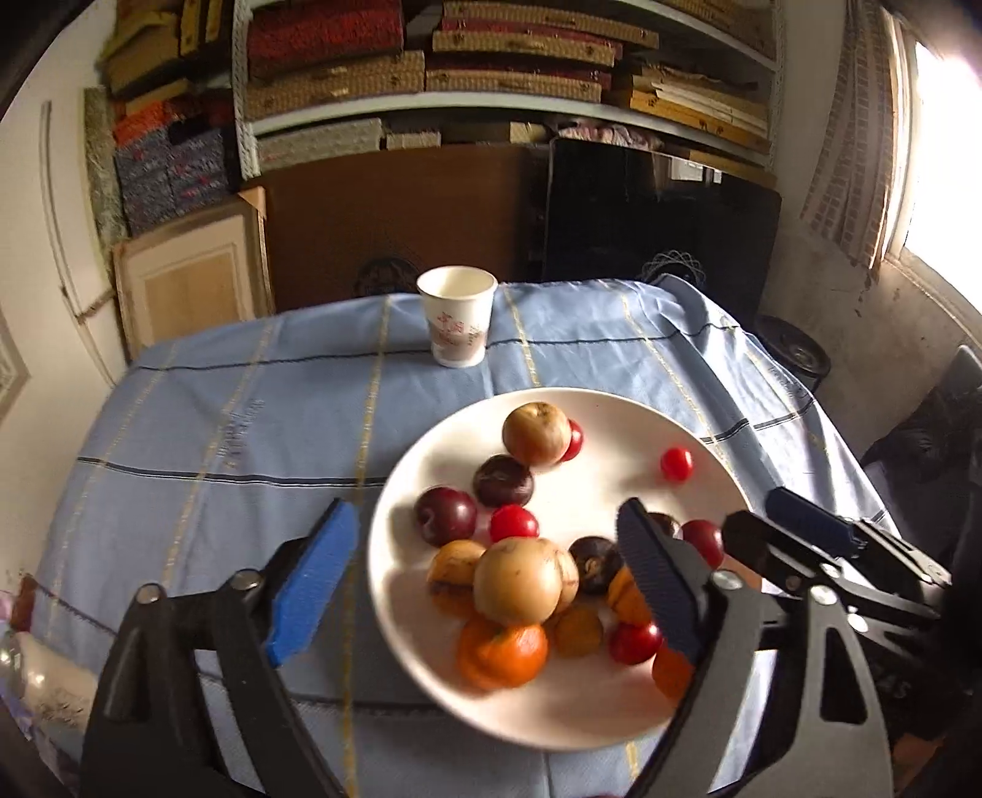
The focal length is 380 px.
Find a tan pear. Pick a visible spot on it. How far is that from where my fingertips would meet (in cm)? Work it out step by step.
Where the fingertips would meet: pixel (485, 503), depth ≈ 13.1 cm
Tan pear: pixel (536, 433), depth ≈ 24.0 cm
Ahead = object depth - fingertip depth = 24.0 - 13.1 = 10.9 cm
Right of the fingertips ≈ 3.2 cm
Down from the fingertips ≈ -1.6 cm
Distance = √(ahead² + right² + down²) = √(10.9² + 3.2² + (-1.6)²) = 11.5 cm
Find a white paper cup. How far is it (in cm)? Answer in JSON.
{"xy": [458, 317], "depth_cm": 33.1}
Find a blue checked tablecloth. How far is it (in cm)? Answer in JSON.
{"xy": [215, 430], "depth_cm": 29.9}
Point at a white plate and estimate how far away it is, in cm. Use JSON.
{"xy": [590, 706], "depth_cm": 15.0}
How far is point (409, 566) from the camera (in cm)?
21.0
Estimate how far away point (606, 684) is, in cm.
16.1
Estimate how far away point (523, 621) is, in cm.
15.0
